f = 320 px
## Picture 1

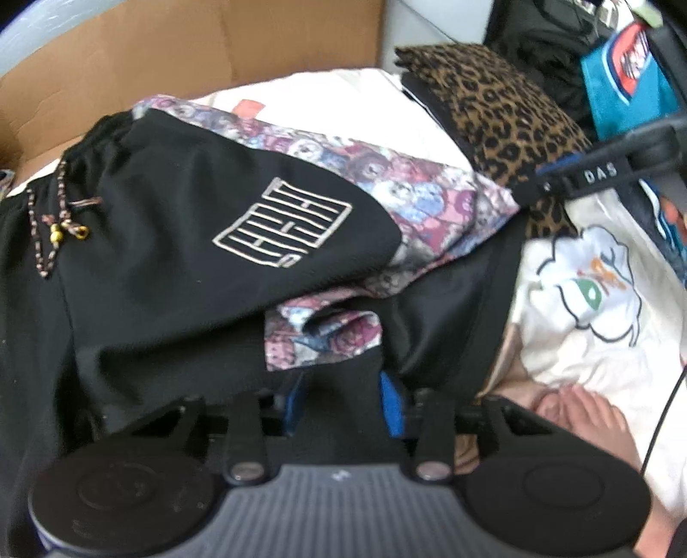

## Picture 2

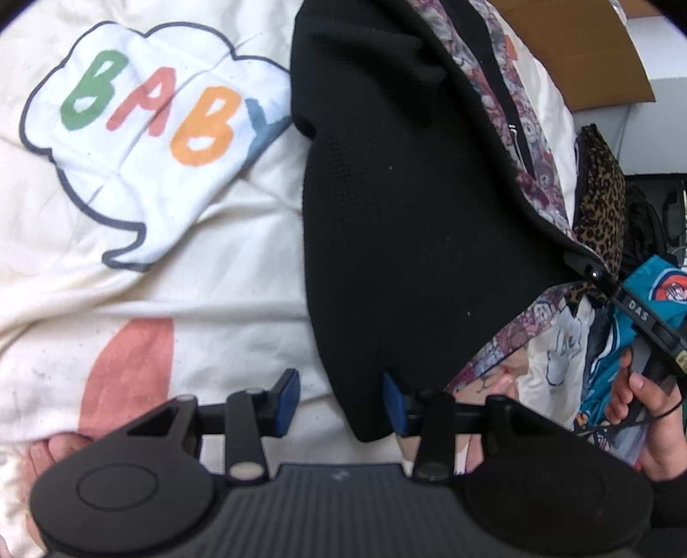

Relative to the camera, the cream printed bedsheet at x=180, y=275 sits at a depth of 13 centimeters.
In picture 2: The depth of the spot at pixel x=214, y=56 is 12 centimeters.
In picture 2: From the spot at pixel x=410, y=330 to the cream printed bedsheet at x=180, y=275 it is 13 centimeters.
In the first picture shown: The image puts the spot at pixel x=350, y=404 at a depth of 16 centimeters.
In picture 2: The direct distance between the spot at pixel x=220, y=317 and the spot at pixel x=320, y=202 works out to 7 centimeters.
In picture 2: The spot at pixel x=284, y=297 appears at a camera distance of 15 centimeters.
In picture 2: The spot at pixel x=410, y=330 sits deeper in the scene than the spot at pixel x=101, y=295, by 7 centimeters.
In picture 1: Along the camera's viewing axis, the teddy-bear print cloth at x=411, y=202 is 23 centimeters out.
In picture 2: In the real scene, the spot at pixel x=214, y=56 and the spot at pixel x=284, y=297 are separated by 14 centimeters, point to point.
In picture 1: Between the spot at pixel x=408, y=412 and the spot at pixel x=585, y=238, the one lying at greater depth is the spot at pixel x=585, y=238.
